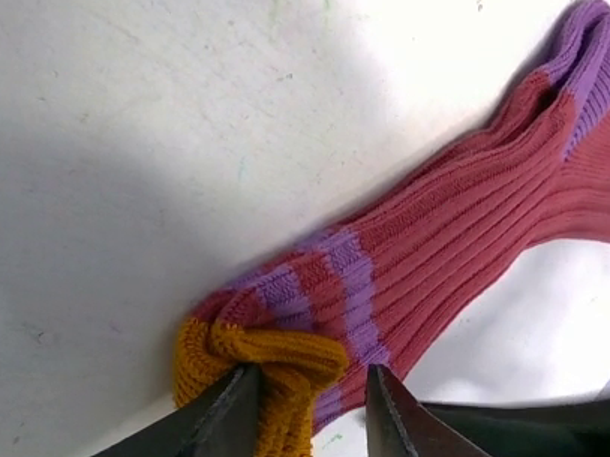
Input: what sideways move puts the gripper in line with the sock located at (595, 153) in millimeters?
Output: Something like 107 mm to the right.
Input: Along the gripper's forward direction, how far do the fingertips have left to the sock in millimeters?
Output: Approximately 110 mm.
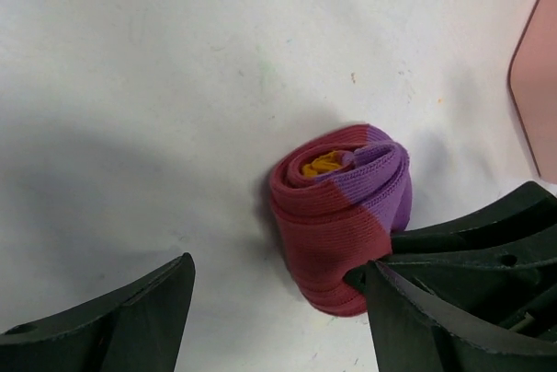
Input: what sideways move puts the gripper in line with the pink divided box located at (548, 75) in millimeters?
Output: Something like 234 mm to the right.
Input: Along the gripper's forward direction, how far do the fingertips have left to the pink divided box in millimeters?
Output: Approximately 230 mm.
